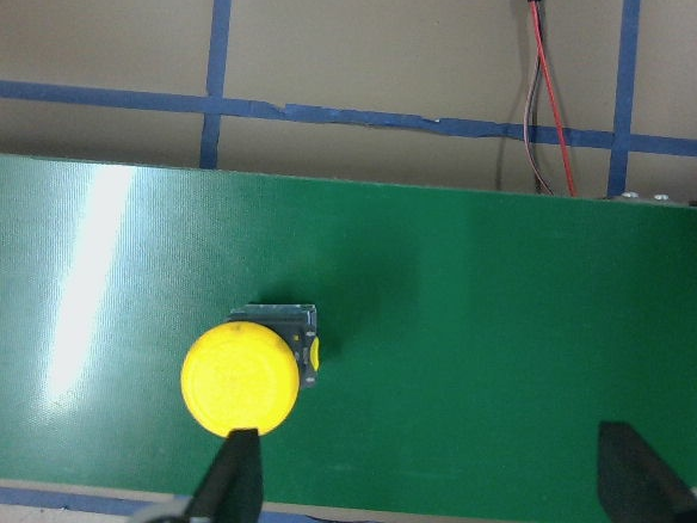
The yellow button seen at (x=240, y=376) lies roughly 2.7 inches from the fingertips.
